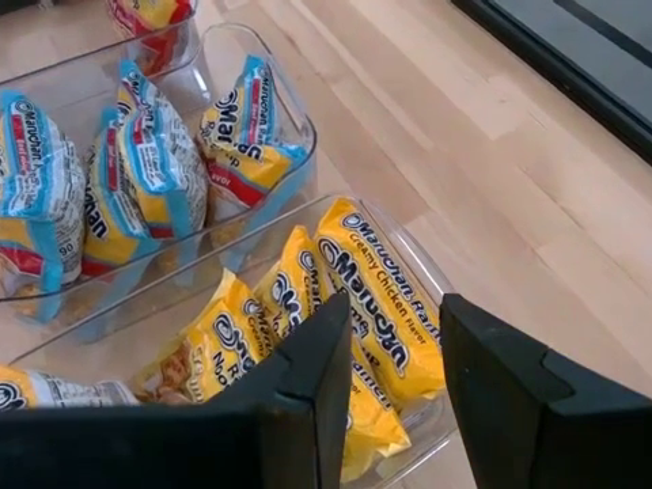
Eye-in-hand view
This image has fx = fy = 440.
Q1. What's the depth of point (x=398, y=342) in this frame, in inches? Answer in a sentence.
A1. Point (x=398, y=342) has a depth from the camera of 9 inches.

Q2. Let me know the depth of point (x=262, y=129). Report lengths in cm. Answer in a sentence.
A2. Seen from the camera, point (x=262, y=129) lies at a depth of 36 centimeters.

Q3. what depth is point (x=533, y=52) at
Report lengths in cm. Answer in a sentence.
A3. Seen from the camera, point (x=533, y=52) lies at a depth of 44 centimeters.

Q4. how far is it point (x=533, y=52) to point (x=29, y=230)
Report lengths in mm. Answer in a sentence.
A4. Measured in 3D, the distance from point (x=533, y=52) to point (x=29, y=230) is 464 millimeters.

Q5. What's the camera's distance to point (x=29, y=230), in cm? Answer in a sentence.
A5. Point (x=29, y=230) is at a depth of 27 centimeters.

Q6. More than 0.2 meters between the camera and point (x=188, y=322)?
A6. Yes

